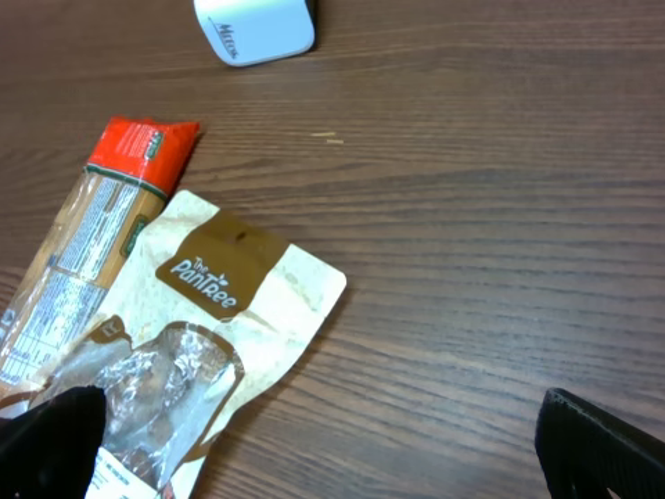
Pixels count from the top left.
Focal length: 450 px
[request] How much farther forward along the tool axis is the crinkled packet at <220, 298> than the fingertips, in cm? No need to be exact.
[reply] 17 cm
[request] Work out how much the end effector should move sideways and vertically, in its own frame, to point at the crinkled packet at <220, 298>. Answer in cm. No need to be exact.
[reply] 6 cm to the left, then 7 cm down
